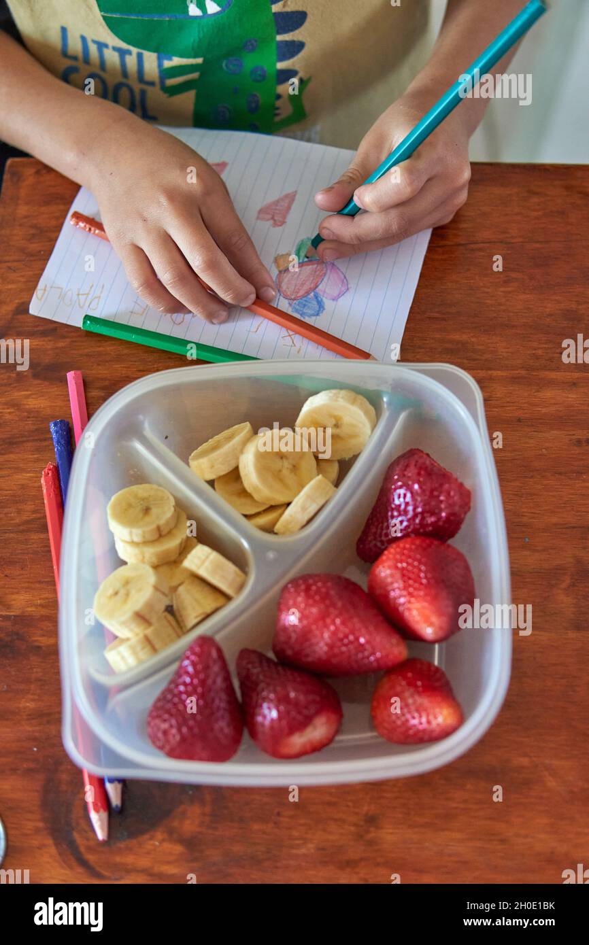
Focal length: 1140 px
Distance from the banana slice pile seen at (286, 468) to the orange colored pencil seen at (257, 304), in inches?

3.9 inches

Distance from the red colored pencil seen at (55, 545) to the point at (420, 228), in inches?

9.5 inches

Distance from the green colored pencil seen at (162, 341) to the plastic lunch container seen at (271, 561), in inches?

5.2 inches

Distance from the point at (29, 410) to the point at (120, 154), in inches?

5.6 inches

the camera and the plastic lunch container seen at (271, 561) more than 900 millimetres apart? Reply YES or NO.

NO

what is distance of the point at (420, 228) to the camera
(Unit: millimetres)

577 millimetres

